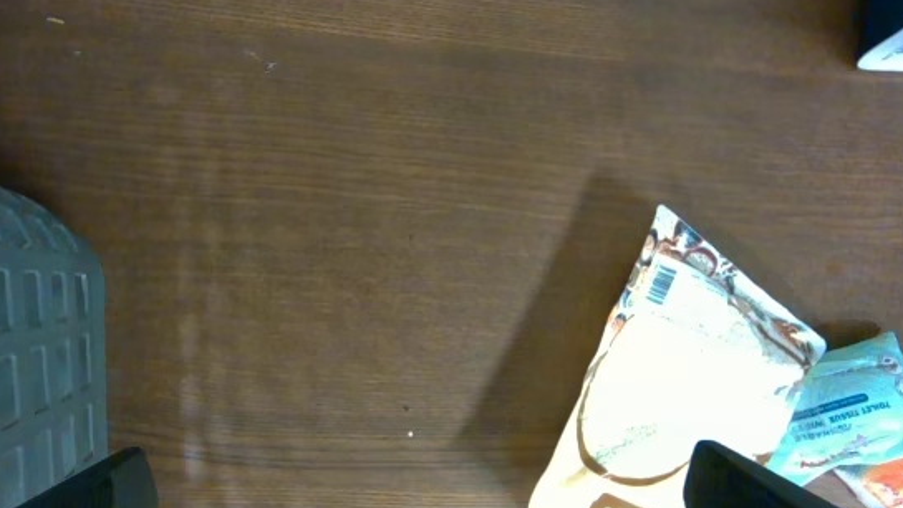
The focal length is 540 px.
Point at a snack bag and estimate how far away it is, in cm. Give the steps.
Pixel: (708, 354)
Endpoints: (585, 377), (761, 456)
Size in the image = √((761 − 585)² + (456 − 377)²) = 193 px
True size ≈ 11.6 cm
Distance = focal length × true size ÷ size in the image = 540 × 11.6 ÷ 193 = 32.5 cm
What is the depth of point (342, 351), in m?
0.332
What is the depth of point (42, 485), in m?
0.239
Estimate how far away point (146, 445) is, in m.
0.324
